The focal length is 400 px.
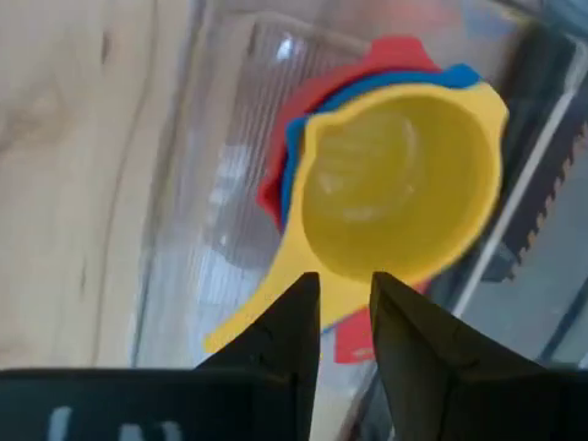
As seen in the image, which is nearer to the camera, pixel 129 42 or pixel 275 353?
pixel 275 353

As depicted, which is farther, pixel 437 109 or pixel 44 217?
pixel 44 217

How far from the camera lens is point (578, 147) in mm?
214

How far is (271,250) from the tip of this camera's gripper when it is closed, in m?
0.104

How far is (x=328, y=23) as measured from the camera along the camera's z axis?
169 millimetres

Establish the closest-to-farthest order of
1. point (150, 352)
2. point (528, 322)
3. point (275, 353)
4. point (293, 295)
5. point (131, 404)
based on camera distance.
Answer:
point (131, 404)
point (275, 353)
point (293, 295)
point (150, 352)
point (528, 322)

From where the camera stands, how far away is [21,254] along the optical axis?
0.186 m

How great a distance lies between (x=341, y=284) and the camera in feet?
0.467

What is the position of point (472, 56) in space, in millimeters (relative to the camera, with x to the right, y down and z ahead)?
(85, -78, 187)

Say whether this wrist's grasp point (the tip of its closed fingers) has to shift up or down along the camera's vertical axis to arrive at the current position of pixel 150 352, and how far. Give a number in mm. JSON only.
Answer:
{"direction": "down", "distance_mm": 54}

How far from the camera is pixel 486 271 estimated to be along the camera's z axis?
0.784 ft

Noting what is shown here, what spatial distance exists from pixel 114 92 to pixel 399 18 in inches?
4.97

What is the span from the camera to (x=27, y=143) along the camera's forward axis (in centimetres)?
16.7

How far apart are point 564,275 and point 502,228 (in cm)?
6.7

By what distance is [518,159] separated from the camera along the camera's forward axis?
211 millimetres

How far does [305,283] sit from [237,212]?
4.17 inches

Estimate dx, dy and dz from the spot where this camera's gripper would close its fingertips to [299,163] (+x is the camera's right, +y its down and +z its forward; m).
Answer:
(-0.013, -0.035, 0.010)

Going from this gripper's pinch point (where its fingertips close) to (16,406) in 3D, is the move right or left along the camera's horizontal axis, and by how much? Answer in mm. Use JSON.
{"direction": "left", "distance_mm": 38}

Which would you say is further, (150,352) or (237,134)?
(150,352)

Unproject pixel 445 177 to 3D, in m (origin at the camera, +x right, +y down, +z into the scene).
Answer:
(0.058, -0.017, 0.151)

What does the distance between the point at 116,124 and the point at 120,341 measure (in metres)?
0.115

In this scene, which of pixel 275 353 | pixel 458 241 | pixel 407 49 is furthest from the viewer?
pixel 458 241

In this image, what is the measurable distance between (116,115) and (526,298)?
260 mm

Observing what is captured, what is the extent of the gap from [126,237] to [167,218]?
0.069 ft

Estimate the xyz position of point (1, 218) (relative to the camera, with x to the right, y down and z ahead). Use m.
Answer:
(-0.128, -0.001, 0.178)

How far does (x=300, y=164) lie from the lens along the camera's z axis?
11.8 centimetres

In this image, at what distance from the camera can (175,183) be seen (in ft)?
0.608
